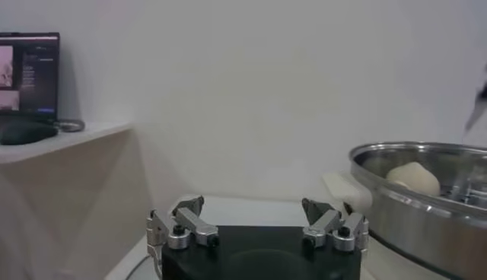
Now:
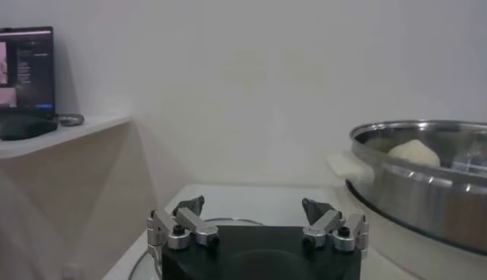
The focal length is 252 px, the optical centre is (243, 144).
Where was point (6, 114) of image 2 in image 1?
[8, 118]
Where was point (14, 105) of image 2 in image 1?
[17, 108]
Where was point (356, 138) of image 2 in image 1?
[355, 158]
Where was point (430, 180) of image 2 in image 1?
[428, 208]
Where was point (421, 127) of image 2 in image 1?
[422, 149]
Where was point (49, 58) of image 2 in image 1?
[54, 64]
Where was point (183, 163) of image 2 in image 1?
[181, 173]
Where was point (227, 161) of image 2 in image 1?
[225, 173]
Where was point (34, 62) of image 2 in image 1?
[39, 67]
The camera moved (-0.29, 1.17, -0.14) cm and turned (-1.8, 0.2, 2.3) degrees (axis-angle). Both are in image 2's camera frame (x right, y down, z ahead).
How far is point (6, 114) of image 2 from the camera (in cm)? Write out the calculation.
In image 1: (8, 118)
Lens distortion: small
With the camera's turn undone = (8, 118) rotated by (1.8, -0.2, -2.3) degrees = (5, 119)
Shift in y = 119 - 114 = 5 px, too small to triangulate
Depth by eye ~ 73.7 cm
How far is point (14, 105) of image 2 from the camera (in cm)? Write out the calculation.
In image 1: (17, 108)
Lens distortion: small
With the camera's turn undone = (17, 108) rotated by (1.8, -0.2, -2.3) degrees = (13, 109)
Shift in y = 109 - 105 = 4 px, too small to triangulate
Depth by eye ~ 73.3 cm
